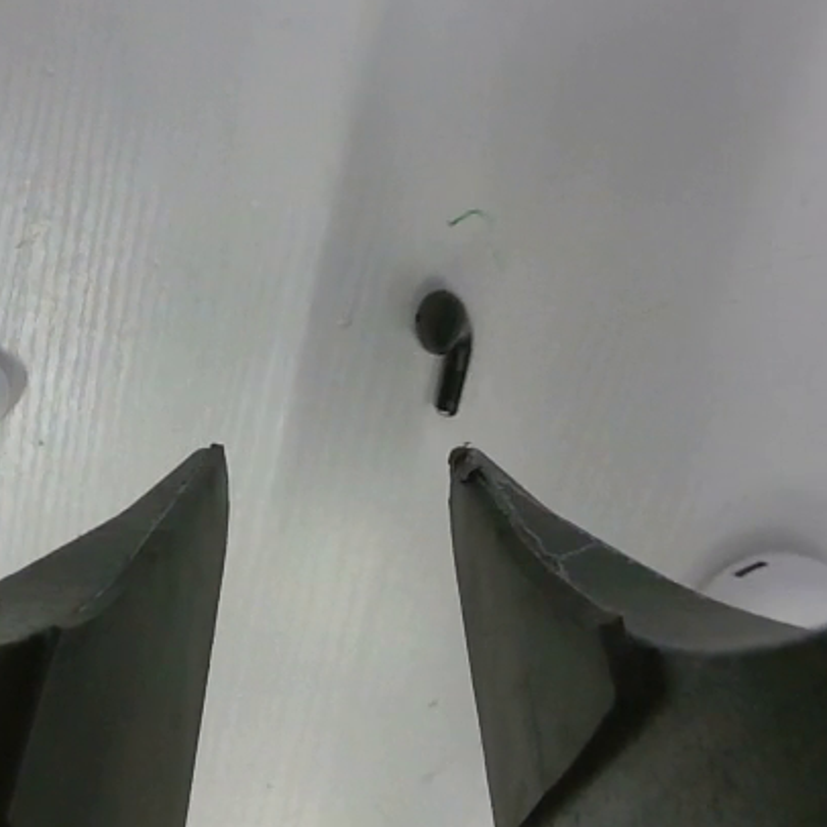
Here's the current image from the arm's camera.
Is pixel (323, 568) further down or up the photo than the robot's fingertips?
down
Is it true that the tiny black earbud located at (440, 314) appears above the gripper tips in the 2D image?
yes
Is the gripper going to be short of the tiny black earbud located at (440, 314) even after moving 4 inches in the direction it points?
no
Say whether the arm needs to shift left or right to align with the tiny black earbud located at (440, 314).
right
